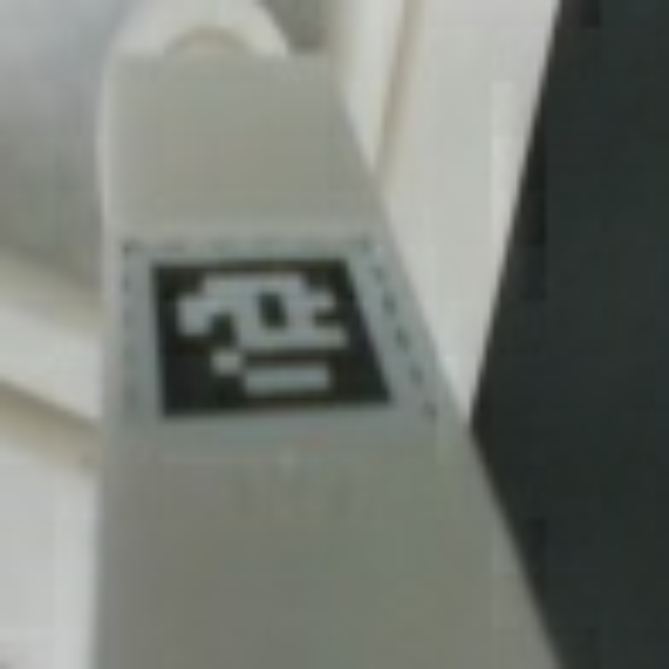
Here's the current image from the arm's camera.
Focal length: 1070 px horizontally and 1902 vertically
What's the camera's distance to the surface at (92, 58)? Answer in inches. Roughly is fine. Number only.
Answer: 7
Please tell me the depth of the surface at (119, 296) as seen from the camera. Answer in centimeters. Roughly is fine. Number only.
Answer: 10
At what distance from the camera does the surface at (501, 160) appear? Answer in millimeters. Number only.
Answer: 177
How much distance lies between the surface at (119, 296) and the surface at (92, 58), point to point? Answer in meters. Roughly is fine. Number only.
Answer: 0.09
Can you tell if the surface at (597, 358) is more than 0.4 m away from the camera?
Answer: No
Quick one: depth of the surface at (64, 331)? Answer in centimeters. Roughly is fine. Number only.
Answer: 16
